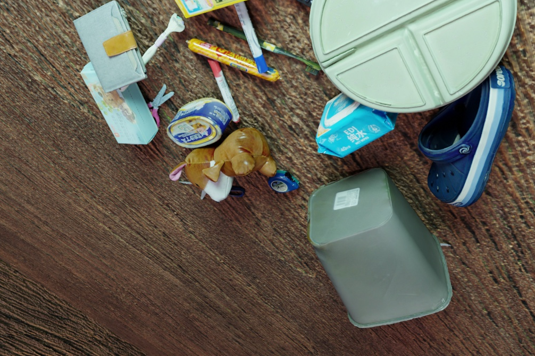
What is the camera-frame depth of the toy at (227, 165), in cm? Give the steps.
Edges: (171, 179), (264, 136)
Physical size across the line of sight ~ 19.6 cm
Size in the image = sqrt((264 - 171)**2 + (179 - 136)**2) = 102 px
Focal length ~ 490 px
Depth = focal length * physical size / size in the image = 490 * 19.6 / 102 = 94.2 cm
